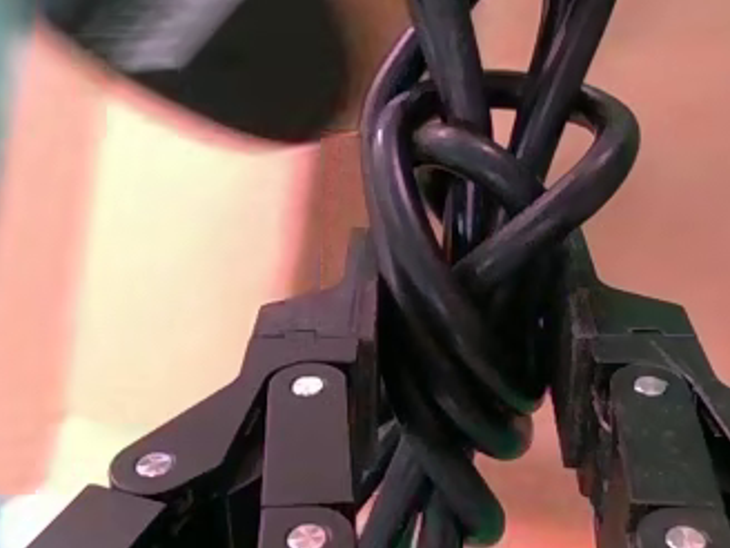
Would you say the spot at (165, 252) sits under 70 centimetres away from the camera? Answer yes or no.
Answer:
Yes
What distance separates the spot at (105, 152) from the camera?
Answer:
The depth is 44.8 centimetres.
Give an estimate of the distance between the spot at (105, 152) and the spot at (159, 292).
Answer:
Somewhere around 7.5 centimetres.
